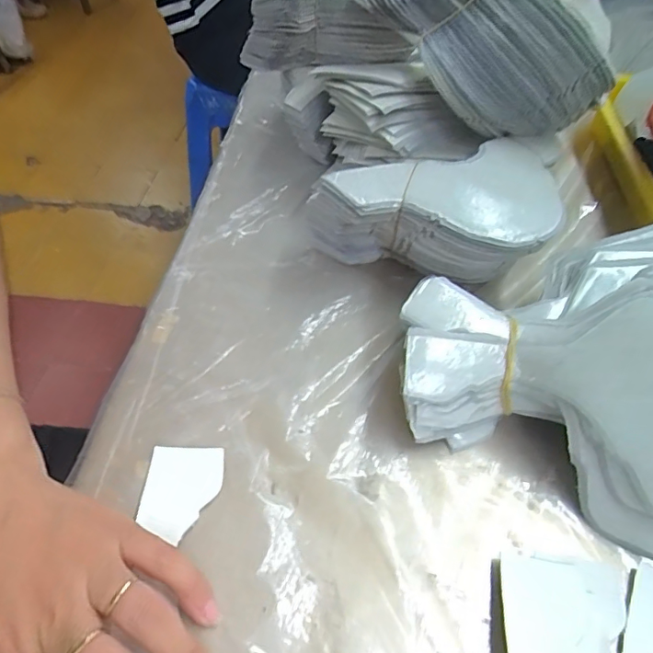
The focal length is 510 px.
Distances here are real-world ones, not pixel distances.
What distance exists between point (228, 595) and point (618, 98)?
517 millimetres

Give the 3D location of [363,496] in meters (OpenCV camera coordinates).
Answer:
(0.019, 0.088, 0.266)

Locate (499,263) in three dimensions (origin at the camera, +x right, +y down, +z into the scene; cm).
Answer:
(10.8, -3.9, 31.8)

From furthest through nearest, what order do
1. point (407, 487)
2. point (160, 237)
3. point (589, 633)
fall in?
point (160, 237) > point (407, 487) > point (589, 633)

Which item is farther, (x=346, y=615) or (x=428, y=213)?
(x=428, y=213)

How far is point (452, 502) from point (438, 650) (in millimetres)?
69

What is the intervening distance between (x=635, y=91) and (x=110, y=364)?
1.181 meters

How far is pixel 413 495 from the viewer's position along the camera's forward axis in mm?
270

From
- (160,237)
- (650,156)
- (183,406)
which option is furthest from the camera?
(160,237)

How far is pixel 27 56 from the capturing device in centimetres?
213.5

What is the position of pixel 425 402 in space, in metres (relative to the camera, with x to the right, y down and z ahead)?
(0.052, 0.040, 0.267)

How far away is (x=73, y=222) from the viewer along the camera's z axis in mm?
1561

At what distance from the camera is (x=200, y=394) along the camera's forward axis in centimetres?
30.8

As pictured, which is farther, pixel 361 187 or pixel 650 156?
pixel 650 156

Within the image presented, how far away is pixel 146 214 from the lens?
153.7 cm

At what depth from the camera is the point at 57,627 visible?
0.196 meters

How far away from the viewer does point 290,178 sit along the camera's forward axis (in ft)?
1.468

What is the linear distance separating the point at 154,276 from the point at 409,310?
4.499ft

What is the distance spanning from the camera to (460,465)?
0.924ft

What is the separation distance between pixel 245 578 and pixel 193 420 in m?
0.092

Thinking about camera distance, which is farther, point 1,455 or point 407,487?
point 407,487

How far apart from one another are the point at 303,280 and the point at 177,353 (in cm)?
10.4

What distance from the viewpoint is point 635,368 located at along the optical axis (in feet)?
0.784
